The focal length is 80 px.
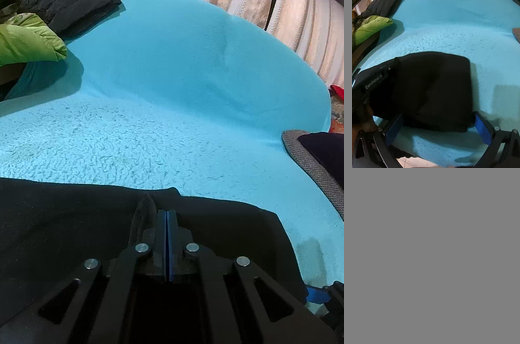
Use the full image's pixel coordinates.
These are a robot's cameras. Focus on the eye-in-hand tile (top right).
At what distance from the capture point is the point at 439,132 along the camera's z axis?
10.6 centimetres

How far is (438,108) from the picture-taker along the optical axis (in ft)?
0.364

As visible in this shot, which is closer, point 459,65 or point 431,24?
point 459,65

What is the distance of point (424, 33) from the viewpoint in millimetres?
345

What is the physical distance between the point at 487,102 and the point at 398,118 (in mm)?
143

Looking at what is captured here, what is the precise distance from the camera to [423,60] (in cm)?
14.4

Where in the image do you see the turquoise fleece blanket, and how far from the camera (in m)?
[461, 38], 0.255 m

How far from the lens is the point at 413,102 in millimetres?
119

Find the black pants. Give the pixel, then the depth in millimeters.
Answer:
(435, 88), 126 millimeters

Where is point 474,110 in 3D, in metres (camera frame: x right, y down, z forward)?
(0.063, 0.042, 0.116)

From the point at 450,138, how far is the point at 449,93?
70mm

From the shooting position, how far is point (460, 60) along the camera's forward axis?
0.147 meters

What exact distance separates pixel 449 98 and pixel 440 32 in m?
0.330

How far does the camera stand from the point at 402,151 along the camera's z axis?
3.58 inches

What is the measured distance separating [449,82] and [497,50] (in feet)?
0.764

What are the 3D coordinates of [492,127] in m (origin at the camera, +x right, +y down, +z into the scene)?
(0.063, 0.047, 0.063)

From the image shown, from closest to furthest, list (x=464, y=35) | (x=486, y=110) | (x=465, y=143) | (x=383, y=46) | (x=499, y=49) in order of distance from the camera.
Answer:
1. (x=465, y=143)
2. (x=486, y=110)
3. (x=499, y=49)
4. (x=464, y=35)
5. (x=383, y=46)

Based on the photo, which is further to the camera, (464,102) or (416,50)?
(416,50)

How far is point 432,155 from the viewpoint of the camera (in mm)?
86
